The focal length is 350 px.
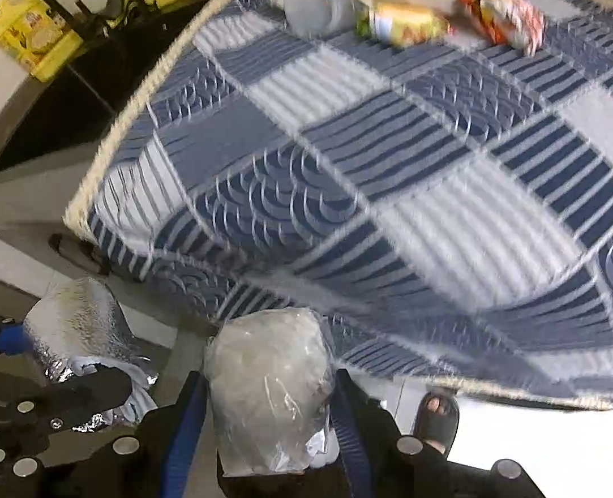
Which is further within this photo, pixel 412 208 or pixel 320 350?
pixel 412 208

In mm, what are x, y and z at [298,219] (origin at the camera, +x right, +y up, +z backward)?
(-4, 14, -170)

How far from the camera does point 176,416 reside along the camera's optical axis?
8.2 cm

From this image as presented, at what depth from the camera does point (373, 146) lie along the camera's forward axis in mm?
178

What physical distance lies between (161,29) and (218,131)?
411 mm

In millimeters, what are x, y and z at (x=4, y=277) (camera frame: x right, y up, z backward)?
(-636, -35, -530)

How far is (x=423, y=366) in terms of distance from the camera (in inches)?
13.88

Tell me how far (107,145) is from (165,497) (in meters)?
0.287

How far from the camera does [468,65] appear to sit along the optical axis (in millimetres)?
195

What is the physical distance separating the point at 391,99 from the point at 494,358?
197 millimetres

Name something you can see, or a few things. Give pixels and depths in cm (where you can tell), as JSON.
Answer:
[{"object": "red wrapper", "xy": [506, 16]}, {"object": "yellow wrapper", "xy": [408, 25], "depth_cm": 20.1}, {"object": "dark sink", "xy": [88, 89], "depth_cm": 58.3}]

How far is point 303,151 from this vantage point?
0.616 ft

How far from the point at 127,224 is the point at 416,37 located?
0.239m

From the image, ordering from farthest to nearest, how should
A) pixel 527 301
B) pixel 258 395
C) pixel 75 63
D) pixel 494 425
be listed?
pixel 494 425
pixel 75 63
pixel 527 301
pixel 258 395

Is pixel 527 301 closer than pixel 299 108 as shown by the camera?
Yes

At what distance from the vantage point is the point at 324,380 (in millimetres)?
106

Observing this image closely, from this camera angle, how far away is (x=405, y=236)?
0.495 ft

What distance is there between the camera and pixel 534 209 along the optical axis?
0.140m
